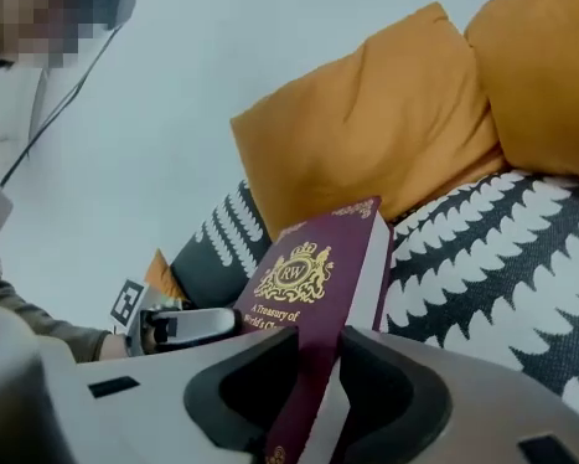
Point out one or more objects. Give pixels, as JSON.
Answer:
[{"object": "book", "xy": [311, 278]}, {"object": "seat", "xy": [542, 292]}]

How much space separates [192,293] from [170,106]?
694 mm

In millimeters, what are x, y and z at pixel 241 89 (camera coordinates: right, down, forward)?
(-168, -455, 525)

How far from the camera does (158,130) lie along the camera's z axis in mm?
609

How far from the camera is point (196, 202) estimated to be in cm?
65.9

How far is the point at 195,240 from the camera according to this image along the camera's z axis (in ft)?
1.944

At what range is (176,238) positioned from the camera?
73.2cm

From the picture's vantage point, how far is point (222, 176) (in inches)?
24.22

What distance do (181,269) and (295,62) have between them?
79.0 cm

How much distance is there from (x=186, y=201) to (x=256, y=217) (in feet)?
1.185

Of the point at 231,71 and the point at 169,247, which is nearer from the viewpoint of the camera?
the point at 231,71

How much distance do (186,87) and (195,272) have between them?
657 mm

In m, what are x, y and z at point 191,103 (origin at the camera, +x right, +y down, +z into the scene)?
(-0.357, -0.448, 0.567)

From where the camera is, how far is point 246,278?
1.712ft

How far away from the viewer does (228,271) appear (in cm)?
54.5

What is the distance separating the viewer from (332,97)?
0.255 meters
